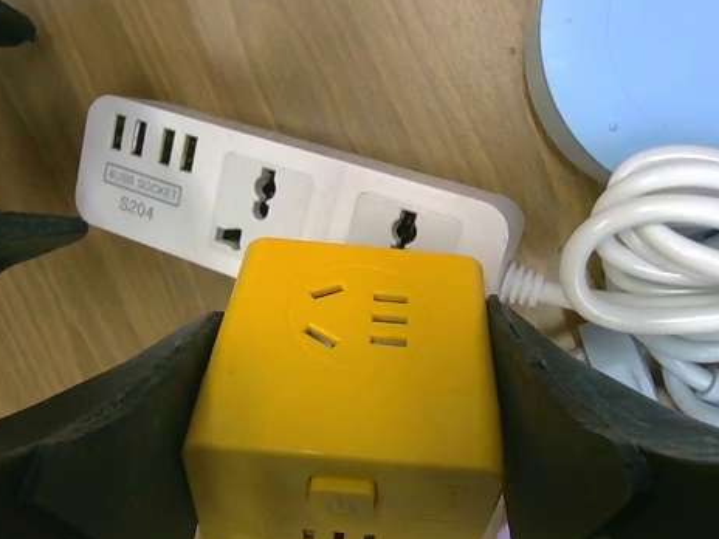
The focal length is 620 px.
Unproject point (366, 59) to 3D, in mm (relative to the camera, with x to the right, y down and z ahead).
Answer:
(3, -79, 228)

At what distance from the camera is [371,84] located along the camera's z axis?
22.9 centimetres

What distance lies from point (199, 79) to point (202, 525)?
17.6 cm

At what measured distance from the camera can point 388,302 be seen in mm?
137

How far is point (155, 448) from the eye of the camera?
105mm

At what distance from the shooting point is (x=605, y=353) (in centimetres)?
20.1

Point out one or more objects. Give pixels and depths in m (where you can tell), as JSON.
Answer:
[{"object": "round blue disc", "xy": [707, 11], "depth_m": 0.170}, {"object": "yellow cube", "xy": [349, 422], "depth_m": 0.115}, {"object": "looped white cord", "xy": [716, 284]}]

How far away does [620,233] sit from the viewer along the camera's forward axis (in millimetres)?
160

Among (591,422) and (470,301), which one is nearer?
(591,422)

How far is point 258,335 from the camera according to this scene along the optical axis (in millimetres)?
128

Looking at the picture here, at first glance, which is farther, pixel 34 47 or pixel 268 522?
pixel 34 47

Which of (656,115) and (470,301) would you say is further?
(656,115)

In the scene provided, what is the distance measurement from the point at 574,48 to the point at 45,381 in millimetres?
262

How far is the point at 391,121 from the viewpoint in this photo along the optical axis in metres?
0.23

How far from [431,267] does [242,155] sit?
0.302 ft

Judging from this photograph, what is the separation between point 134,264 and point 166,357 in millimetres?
163

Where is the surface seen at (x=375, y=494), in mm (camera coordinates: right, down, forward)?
(3, 42, 115)

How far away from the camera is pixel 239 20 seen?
23.4cm
